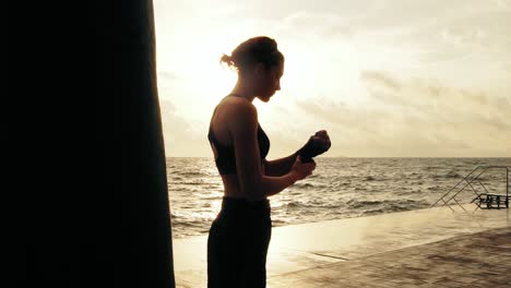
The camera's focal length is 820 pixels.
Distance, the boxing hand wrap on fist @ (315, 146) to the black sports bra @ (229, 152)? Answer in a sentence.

They're about 0.34 metres apart.

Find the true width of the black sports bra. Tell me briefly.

0.25 metres, roughly.

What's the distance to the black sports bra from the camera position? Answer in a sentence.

The camera is 3.03 metres from the black sports bra.

